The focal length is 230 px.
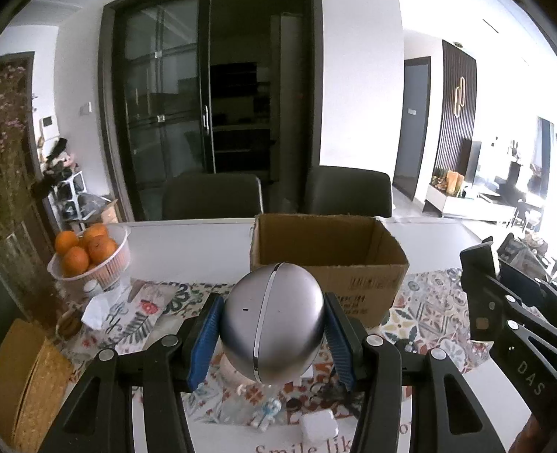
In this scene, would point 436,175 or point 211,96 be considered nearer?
point 211,96

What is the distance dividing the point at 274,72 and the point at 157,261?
1.49m

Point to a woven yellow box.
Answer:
(27, 384)

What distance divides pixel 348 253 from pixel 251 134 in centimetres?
142.7

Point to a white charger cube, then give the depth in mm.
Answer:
(318,427), 196 mm

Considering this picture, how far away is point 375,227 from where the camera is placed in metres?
0.41

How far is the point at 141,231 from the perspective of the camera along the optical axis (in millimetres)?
648

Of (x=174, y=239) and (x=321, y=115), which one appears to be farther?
(x=321, y=115)

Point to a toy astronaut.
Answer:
(268, 414)

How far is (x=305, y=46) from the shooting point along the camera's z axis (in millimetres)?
1234

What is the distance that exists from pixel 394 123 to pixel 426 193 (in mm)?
1563

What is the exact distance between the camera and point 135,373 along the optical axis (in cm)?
5.6

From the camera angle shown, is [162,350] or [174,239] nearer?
[162,350]

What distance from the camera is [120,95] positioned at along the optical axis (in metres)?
1.16

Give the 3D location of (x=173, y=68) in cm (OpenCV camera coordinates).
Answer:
(-70.7, -110.9, 116.0)

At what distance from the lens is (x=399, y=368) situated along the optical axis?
0.06m

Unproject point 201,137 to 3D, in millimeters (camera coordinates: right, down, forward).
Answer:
(-536, -633, 1441)

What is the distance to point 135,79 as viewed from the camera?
1142mm

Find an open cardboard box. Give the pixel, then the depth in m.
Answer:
(370, 277), 0.294 m

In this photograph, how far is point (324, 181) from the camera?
2.913 ft

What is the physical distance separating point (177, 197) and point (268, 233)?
47.8cm
